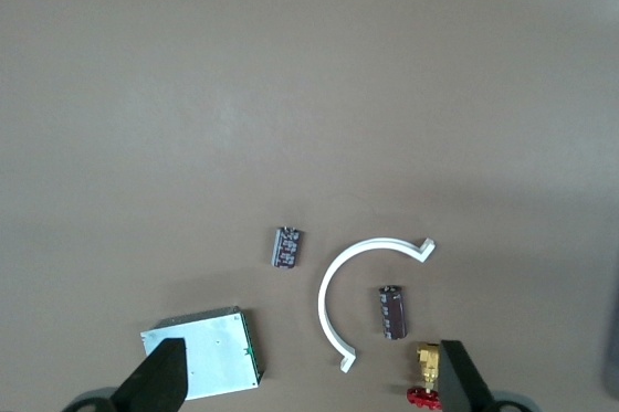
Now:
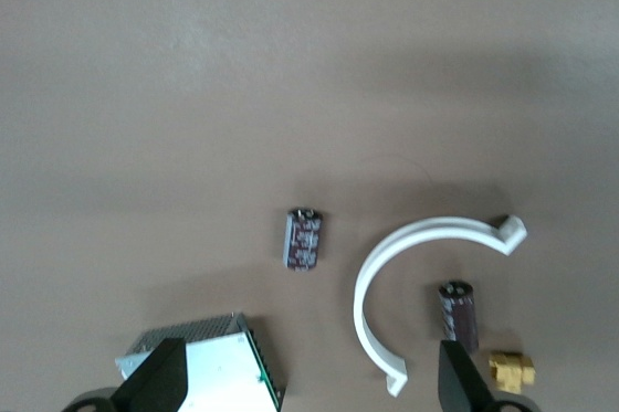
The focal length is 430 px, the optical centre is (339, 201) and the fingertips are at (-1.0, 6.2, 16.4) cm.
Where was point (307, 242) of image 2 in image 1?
[289, 247]
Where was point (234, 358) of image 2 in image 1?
[230, 334]
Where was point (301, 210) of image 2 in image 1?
[286, 227]
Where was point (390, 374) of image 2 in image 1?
[343, 354]
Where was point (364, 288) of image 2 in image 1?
[326, 285]
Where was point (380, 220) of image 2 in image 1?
[340, 238]
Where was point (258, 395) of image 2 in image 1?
[244, 366]
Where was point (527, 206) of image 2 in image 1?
[438, 232]
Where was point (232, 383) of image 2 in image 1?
[226, 355]
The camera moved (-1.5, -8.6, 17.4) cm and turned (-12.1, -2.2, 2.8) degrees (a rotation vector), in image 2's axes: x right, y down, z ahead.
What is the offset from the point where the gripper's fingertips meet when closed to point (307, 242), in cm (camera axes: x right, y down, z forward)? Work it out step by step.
In image 1: (289, 247)
Lens distortion: small
Corrected for the turn = (289, 247) rotated by (12.1, 2.2, -2.8) degrees = (306, 158)
Shift in y = 158 - 242 = -84 px
Pixels from centre = 158 - 201 = -43 px
Depth = (focal length × move down - pixels from centre × move ahead) / shift = (430 × (-8.6) - (-43) × 17.4) / (-84) = (-3698 - (-748.2)) / (-84) = -2949.8 / (-84) = 35.1 cm
Right of the camera = (x - centre x) × depth / focal length = (307 - 339) × 35.1 / 430 = -2.6 cm
Down from the camera = (y - centre y) × depth / focal length = (242 - 201) × 35.1 / 430 = 3.3 cm
From the fingertips = (right, down, depth) - fingertips = (-2.6, 3.3, 35.1) - (-1.0, 6.2, 16.4) = (-1.6, -2.9, 18.7) cm
If I closed now, would that point be between the fingertips? no
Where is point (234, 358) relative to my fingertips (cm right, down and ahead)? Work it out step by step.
In image 1: (230, 334)
Lens distortion: small
Corrected for the turn = (230, 334) rotated by (12.1, 2.2, -2.8) degrees = (256, 243)
Shift in y = 243 - 358 = -115 px
Pixels from centre = 243 - 201 = 42 px
Depth = (focal length × move down - pixels from centre × move ahead) / shift = (430 × (-8.6) - 42 × 17.4) / (-115) = (-3698 - 730.8) / (-115) = -4428.8 / (-115) = 38.5 cm
Right of the camera = (x - centre x) × depth / focal length = (234 - 339) × 38.5 / 430 = -9.4 cm
Down from the camera = (y - centre y) × depth / focal length = (358 - 201) × 38.5 / 430 = 14.1 cm
From the fingertips = (right, down, depth) - fingertips = (-9.4, 14.1, 38.5) - (-1.0, 6.2, 16.4) = (-8.4, 7.9, 22.1) cm
If I closed now, would that point be between the fingertips? no
